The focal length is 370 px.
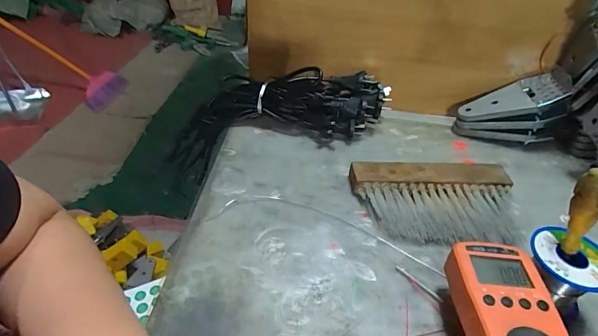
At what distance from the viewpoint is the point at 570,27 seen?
1.652 feet

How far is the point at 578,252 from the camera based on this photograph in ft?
1.040

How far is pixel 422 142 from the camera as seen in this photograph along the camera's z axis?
54.2cm

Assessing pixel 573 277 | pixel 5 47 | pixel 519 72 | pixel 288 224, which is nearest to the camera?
pixel 573 277

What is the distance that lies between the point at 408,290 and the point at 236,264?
167mm

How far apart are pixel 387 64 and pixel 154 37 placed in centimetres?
228.4

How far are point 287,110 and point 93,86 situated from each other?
1765 millimetres

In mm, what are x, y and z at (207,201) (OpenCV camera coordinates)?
(-104, 38, 419)

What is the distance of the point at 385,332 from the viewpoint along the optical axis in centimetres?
31.8

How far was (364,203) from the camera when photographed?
16.74 inches

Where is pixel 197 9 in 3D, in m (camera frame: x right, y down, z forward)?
(-0.662, -1.032, 2.413)

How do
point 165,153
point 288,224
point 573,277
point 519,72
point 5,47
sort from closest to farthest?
point 573,277, point 288,224, point 519,72, point 165,153, point 5,47

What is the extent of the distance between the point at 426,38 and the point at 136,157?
139.3cm

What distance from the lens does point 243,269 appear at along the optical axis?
0.355 meters

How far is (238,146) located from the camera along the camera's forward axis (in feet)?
1.633

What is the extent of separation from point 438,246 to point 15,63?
2.242 m

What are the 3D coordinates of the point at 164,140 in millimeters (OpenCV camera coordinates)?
(-609, -122, 1674)

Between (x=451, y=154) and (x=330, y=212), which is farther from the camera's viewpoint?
(x=451, y=154)

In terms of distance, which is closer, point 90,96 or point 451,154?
point 451,154

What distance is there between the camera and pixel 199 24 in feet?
7.990

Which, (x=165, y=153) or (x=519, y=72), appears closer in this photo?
(x=519, y=72)

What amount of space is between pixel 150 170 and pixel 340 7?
4.130 ft

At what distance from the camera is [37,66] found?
6.151 ft
